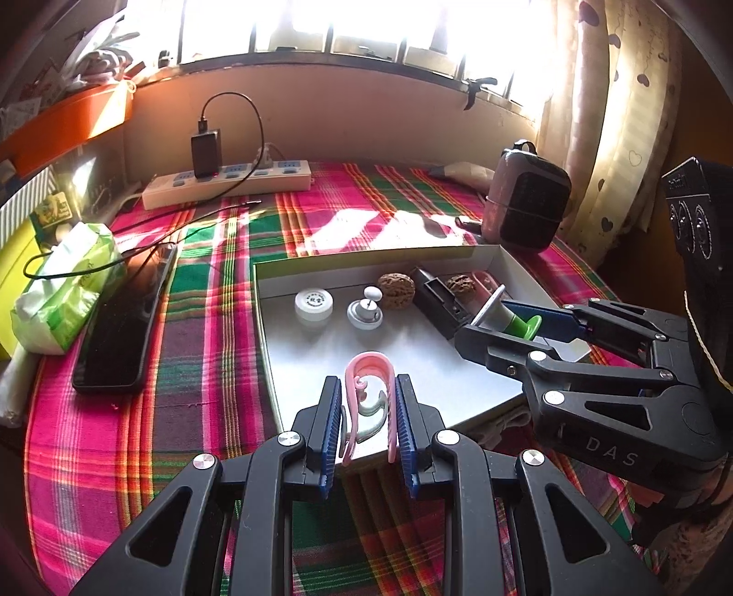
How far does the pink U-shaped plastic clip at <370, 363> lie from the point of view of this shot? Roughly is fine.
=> 124 mm.
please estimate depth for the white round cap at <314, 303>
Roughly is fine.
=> 193 mm.
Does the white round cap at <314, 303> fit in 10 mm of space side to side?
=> No.
